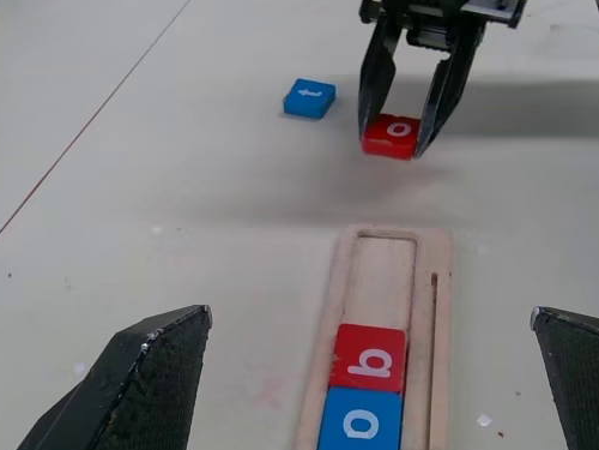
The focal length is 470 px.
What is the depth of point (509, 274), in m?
0.231
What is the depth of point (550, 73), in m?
0.336
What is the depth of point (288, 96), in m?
0.319
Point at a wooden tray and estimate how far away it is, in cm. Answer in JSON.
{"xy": [383, 268], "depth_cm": 23.6}
